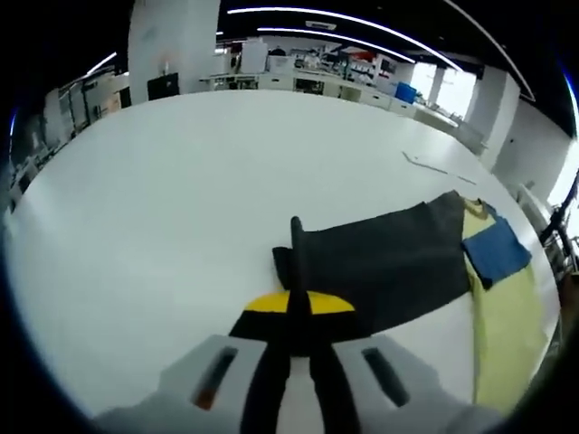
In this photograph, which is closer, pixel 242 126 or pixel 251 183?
pixel 251 183

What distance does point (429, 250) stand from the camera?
0.176m

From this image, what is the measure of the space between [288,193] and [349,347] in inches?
7.75

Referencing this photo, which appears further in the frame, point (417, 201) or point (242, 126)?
point (242, 126)

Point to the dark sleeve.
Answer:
(380, 264)

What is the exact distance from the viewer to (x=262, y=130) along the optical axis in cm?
39.2

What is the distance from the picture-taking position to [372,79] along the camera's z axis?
4.199 metres

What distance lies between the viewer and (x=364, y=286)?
14.6 centimetres

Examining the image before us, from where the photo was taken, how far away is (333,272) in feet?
0.501

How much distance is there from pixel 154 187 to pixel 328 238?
24.7 cm

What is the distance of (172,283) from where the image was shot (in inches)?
5.18

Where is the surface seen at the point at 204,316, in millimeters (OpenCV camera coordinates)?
(-70, 78, 119)

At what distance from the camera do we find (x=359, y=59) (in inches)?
157.79

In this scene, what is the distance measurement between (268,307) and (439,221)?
25.5cm

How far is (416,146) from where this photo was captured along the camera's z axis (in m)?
0.466

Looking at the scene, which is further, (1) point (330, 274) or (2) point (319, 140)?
(2) point (319, 140)

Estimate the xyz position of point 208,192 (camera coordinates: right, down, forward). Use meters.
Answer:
(-0.112, -0.028, 0.223)

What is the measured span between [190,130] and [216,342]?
0.473 m
